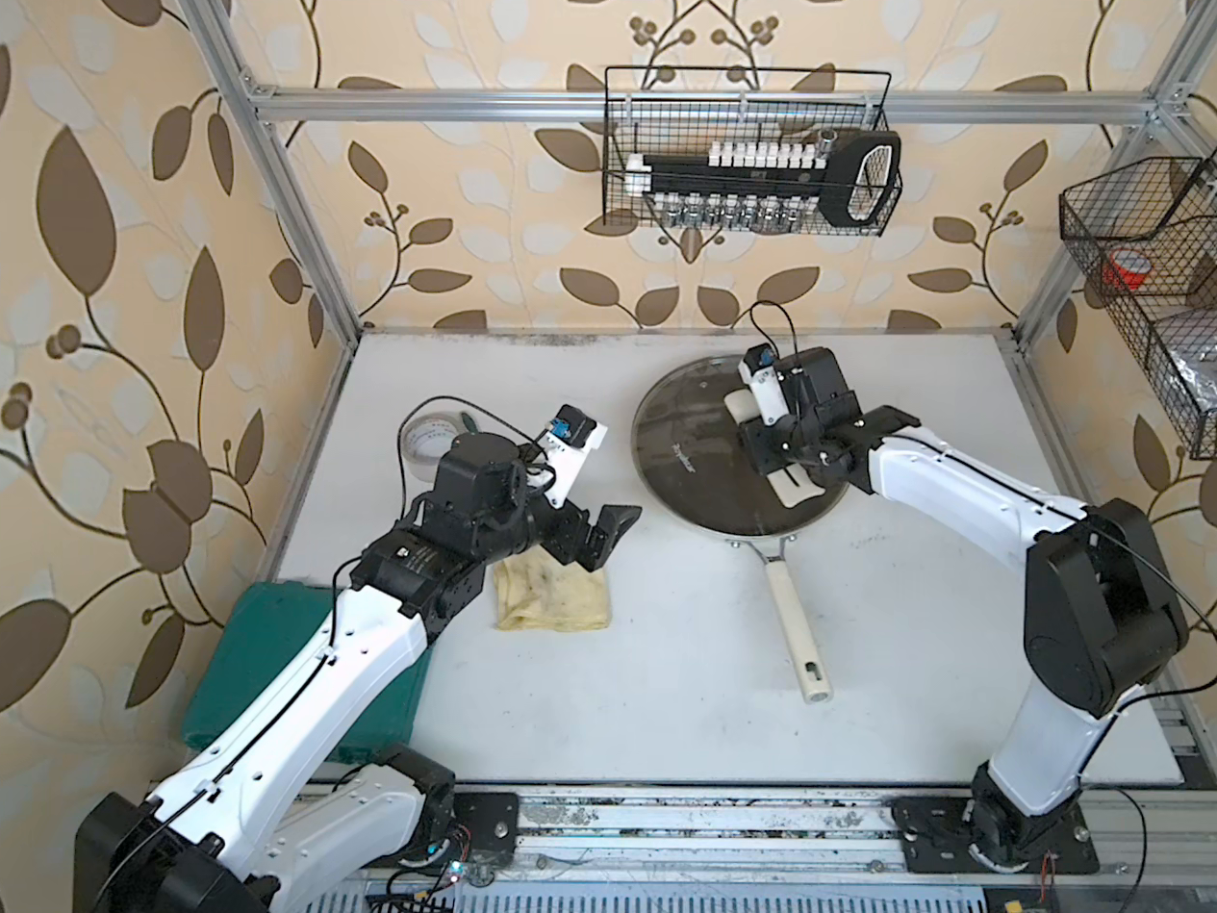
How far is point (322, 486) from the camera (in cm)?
106.6
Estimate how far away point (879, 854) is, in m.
0.741
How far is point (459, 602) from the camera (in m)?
0.559
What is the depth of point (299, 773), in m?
0.449
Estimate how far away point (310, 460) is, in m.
1.115
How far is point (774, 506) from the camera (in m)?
0.859
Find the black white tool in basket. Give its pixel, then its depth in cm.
(739, 181), 84.7 cm
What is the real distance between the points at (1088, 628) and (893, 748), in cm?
42.1
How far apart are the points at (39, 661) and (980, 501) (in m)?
0.834
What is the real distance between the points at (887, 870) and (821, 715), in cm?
15.9
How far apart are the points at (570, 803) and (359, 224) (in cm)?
86.8
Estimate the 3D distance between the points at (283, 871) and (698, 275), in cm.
93.3
